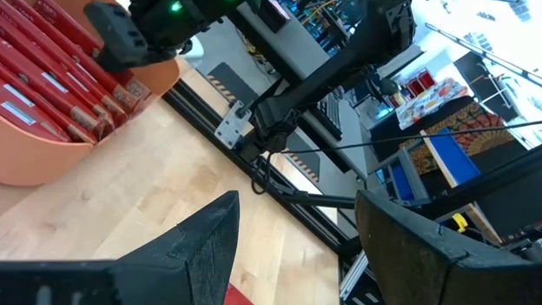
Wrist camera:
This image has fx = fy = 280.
how far between the surface at <530, 13> and the surface at <245, 152>
In cm, please. Number only.
Answer: 535.1
Is the surface at <264, 260> nearer to the point the photo was taken from than the surface at <245, 152>? Write 1 for yes and 0 for no.
Answer: 1
So how far is the surface at <511, 221> from the surface at <264, 260>, in cm? Number only.
Answer: 289.4
In terms of distance from the camera, does the surface at <442, 73> exceed the surface at <530, 13>? Write 1 for yes and 0 for no.
Answer: 1
Can you tell me which is farther away, the surface at <69, 208> or the surface at <82, 153>?
Answer: surface at <69, 208>
Calculate the distance from the surface at <442, 73> to the surface at <82, 153>. In cm, please. Number only.
Answer: 560.1
What distance is the surface at <511, 221> from the camera at, in cm? Number only.
Answer: 243.0
